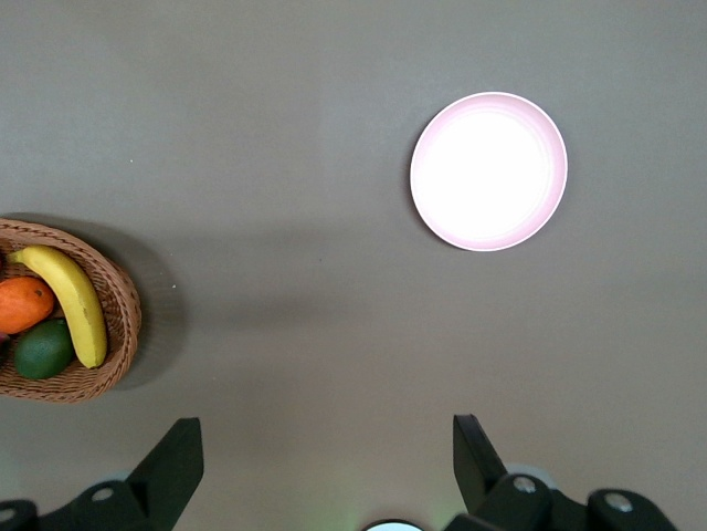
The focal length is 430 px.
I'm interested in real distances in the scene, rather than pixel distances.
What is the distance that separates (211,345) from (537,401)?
1.602 ft

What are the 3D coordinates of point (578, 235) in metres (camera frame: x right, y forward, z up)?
(0.301, 0.576, 0.044)

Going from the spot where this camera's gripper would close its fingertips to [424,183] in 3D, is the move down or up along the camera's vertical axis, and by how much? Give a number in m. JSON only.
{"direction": "up", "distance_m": 0.169}

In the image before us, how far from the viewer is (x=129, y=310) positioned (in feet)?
1.782

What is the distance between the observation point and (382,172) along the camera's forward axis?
1.854 feet

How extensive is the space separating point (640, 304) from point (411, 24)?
0.488 metres

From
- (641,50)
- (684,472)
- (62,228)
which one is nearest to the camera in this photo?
(641,50)

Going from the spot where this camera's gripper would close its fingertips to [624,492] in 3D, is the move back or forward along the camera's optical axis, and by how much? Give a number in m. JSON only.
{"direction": "back", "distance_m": 0.066}

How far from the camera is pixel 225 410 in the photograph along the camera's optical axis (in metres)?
0.649

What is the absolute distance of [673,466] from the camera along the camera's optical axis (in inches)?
25.58

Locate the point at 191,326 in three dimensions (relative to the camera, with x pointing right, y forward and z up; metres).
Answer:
(-0.239, 0.620, -0.087)

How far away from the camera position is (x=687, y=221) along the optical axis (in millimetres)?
568

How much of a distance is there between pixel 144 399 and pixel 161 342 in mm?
101

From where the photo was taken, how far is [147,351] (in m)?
0.630

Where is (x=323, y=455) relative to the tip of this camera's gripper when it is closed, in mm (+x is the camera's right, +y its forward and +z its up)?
(-40, 497, -231)

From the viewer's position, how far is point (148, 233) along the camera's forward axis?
1.939 feet

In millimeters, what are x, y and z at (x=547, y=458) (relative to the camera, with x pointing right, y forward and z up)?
(294, 652, -294)

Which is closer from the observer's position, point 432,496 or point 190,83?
point 190,83

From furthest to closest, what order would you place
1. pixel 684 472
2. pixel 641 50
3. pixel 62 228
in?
pixel 684 472 > pixel 62 228 > pixel 641 50

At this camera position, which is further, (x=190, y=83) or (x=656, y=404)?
(x=656, y=404)

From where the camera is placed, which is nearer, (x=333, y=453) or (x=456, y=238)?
(x=456, y=238)

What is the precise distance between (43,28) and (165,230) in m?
0.289

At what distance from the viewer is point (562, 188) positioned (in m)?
0.544

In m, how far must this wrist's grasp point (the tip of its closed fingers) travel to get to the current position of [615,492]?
0.098

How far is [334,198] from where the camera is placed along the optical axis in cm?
57.4

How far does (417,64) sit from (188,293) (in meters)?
0.437

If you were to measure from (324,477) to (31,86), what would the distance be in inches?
27.08
